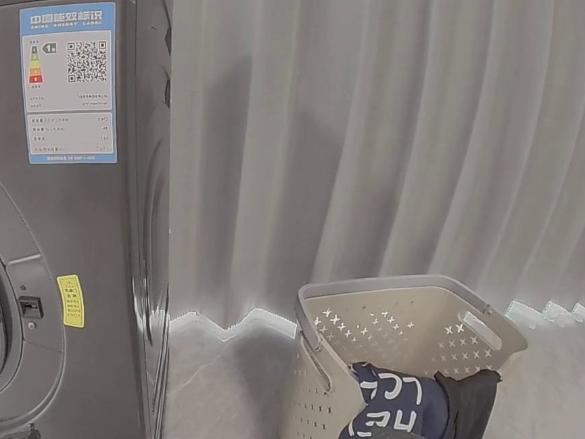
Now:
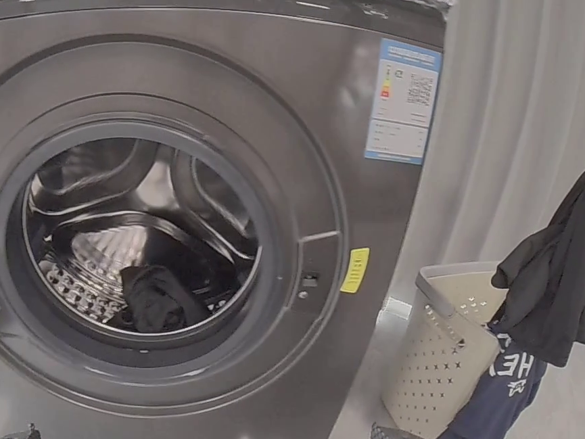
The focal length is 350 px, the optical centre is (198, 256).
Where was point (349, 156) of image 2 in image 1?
[12, 165]
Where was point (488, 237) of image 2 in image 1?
[439, 245]
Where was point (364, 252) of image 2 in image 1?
[72, 280]
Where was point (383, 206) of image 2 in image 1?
[76, 224]
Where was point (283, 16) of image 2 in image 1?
out of view
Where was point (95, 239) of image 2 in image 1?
out of view
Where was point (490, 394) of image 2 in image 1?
out of view
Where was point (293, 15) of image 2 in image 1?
out of view
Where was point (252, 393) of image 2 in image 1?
[29, 423]
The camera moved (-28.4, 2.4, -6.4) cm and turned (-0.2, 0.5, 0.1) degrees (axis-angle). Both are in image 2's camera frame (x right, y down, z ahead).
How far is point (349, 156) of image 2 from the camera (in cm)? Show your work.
In image 1: (12, 165)
Lens distortion: too large to triangulate
Depth ≈ 30.5 cm
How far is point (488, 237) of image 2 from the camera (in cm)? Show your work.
In image 1: (439, 245)
Lens distortion: too large to triangulate
Depth ≈ 96.7 cm
